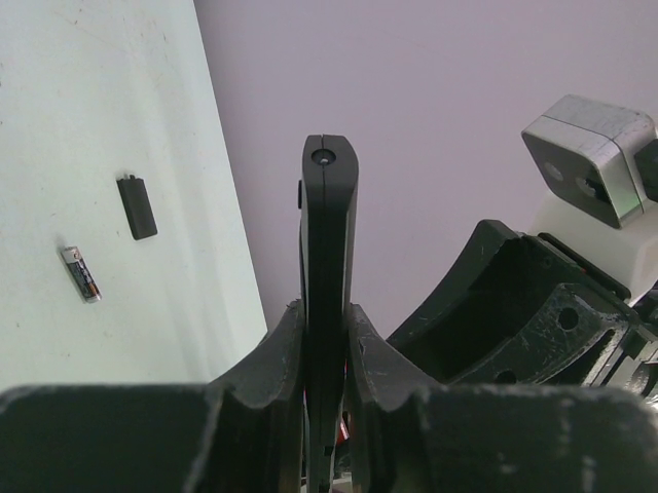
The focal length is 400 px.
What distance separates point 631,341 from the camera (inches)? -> 6.0
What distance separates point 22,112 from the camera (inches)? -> 10.4
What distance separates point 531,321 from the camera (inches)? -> 6.0
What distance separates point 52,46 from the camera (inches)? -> 12.0
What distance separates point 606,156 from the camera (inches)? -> 5.2
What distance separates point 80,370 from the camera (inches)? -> 10.7
